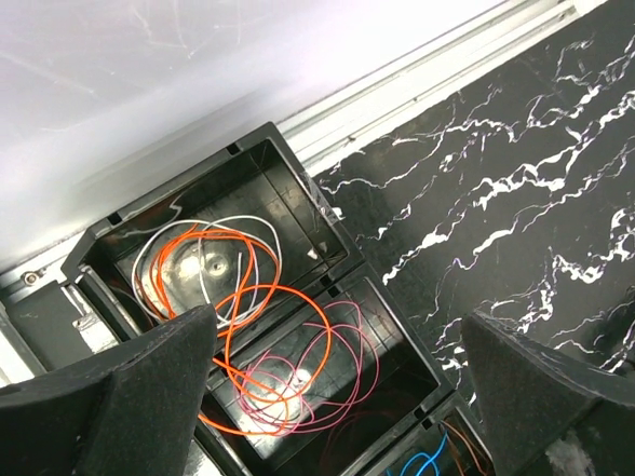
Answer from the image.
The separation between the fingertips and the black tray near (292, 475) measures 0.245 meters.
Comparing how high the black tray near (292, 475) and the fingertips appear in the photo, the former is lower.
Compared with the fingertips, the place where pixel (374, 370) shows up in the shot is lower.
